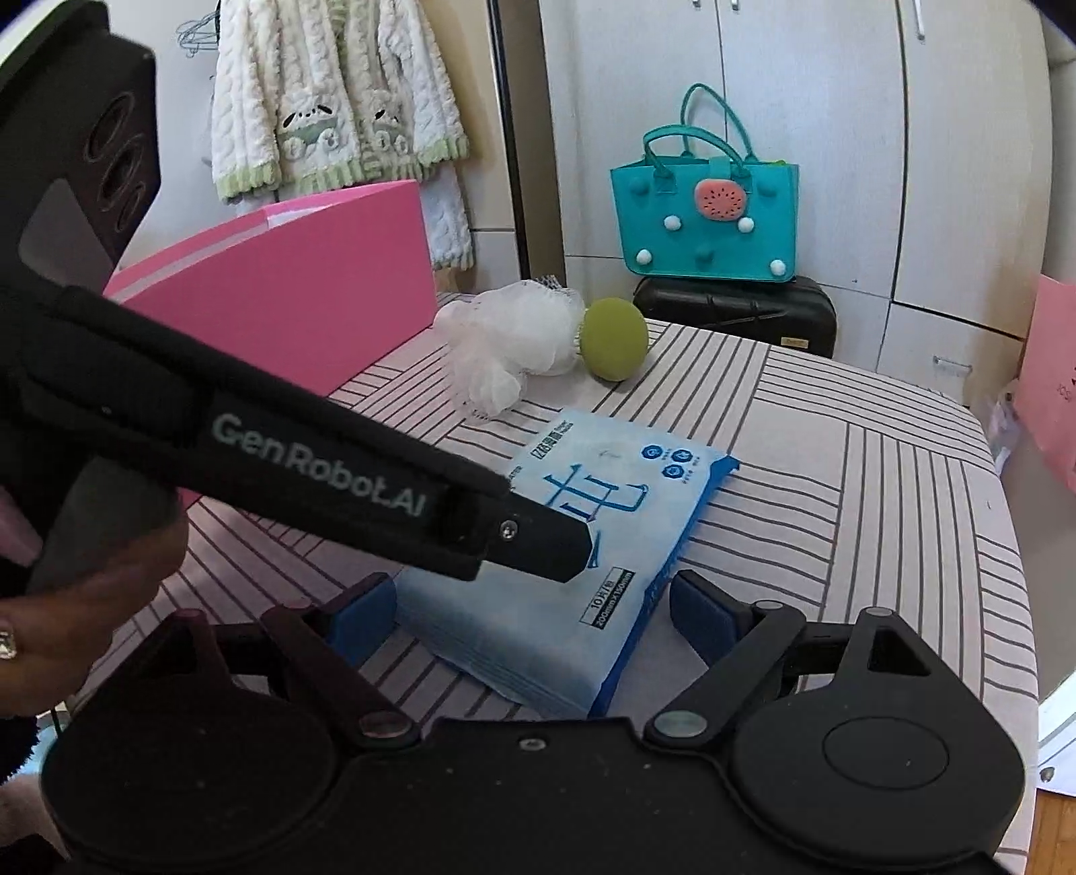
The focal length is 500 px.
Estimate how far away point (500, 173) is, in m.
1.07
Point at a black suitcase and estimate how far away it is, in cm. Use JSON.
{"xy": [793, 314], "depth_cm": 68.6}
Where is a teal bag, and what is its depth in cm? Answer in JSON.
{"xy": [693, 217], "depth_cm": 69.7}
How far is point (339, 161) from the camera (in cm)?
80.1
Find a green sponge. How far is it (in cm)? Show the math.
Location: (614, 338)
Edges: (580, 330), (648, 349)
Size in the image = sqrt((648 - 580)^2 + (349 - 330)^2) = 71 px
True size: about 3.7 cm
Depth = focal length * true size / size in the image = 500 * 3.7 / 71 = 26.1 cm
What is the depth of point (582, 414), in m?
0.21
